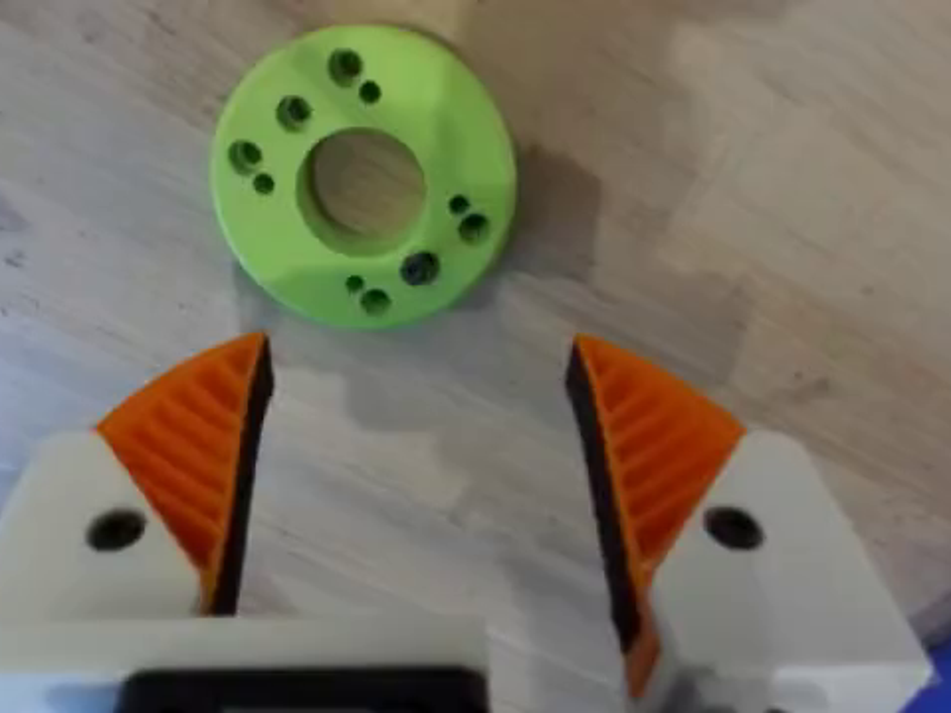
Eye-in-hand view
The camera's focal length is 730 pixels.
the lime-green holed disc at (x=355, y=78) depth from viewpoint - 20.2 cm
the lime-green holed disc at (x=355, y=78) est. width - 8.7 cm
